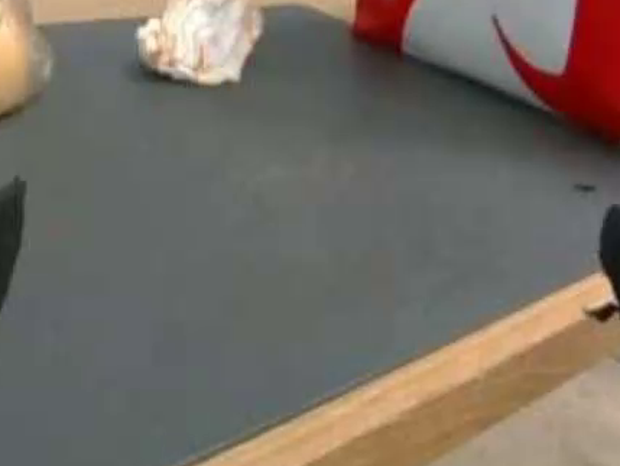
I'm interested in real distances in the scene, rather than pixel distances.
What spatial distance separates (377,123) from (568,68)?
4.49 inches

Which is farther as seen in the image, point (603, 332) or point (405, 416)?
point (603, 332)

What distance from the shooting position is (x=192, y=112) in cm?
39.5

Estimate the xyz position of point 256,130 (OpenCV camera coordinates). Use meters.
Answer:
(-0.030, -0.042, 0.382)

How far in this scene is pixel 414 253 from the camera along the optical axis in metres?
0.293

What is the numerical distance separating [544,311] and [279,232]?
0.345 ft

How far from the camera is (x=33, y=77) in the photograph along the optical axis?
0.362m

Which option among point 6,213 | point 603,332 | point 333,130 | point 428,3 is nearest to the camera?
point 6,213

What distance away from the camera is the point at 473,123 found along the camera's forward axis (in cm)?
42.9

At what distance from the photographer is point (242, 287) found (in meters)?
0.257

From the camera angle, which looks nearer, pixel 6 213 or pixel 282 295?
pixel 6 213

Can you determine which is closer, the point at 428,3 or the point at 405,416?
the point at 405,416

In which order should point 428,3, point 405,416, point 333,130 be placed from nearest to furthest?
point 405,416 → point 333,130 → point 428,3

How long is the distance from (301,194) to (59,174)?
0.360 ft

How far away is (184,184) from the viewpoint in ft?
1.043

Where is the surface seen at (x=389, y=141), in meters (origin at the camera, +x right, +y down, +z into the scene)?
(0.043, -0.038, 0.393)

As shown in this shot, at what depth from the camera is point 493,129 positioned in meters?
0.428

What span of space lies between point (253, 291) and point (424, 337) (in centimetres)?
6.1

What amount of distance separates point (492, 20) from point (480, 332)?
0.237 meters

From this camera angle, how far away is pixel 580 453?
1575 millimetres

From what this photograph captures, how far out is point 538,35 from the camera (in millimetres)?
428

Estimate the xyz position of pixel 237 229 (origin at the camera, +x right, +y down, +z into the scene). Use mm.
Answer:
(-31, -1, 291)

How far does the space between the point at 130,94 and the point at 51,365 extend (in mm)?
220
